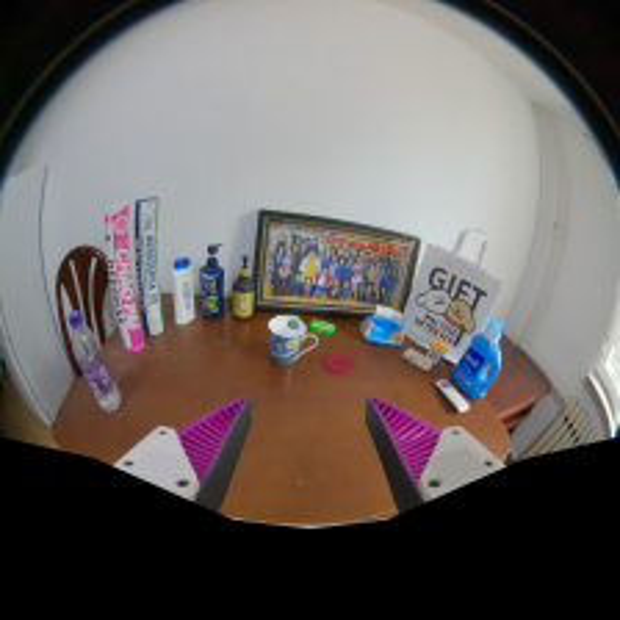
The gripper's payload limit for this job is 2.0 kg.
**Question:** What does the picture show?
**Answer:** A two-jawed gripper faces a brown table holding bottles, a mug, a framed group photo, a gift bag and other household items against a white wall.

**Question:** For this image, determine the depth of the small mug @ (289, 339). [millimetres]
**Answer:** About 555mm.

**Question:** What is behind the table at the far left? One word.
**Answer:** Chair

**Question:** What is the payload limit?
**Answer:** 2.0 kg

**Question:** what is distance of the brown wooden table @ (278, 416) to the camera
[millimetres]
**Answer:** About 468mm.

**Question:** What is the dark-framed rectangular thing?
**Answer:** It is a framed group photo of many people.

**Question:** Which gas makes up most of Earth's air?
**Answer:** Nitrogen

